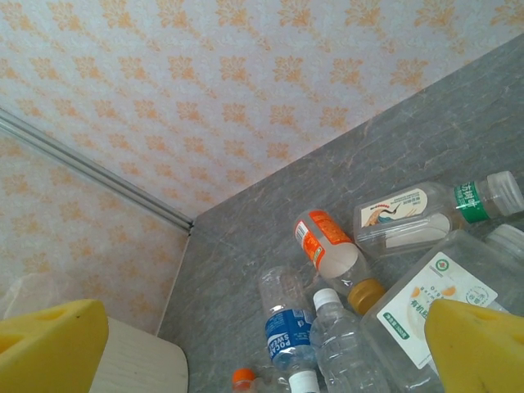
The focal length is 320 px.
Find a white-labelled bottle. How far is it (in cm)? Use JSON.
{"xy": [339, 261], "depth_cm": 38.4}
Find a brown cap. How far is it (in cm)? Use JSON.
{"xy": [368, 291], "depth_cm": 34.3}
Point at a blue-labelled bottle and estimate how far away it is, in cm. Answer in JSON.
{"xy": [286, 309], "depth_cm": 39.3}
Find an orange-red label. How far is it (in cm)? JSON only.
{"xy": [330, 228], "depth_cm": 41.8}
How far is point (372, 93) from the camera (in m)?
0.533
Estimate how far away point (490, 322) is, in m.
0.075
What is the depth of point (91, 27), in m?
0.527
